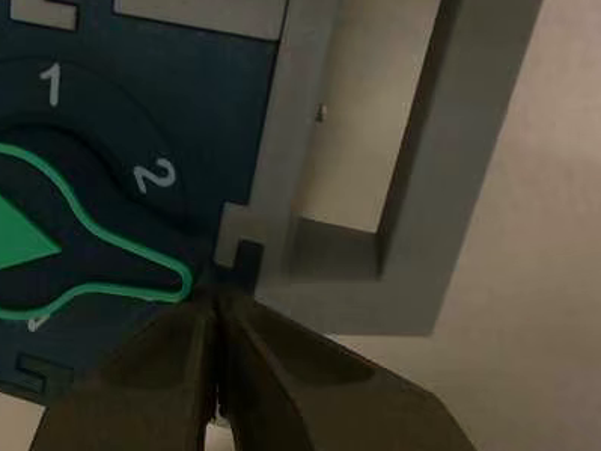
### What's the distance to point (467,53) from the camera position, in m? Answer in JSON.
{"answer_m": 0.133}

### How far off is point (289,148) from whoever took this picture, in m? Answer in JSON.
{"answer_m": 0.142}

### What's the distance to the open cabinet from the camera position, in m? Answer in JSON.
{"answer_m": null}

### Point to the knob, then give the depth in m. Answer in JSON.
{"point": [12, 236], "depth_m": 0.132}

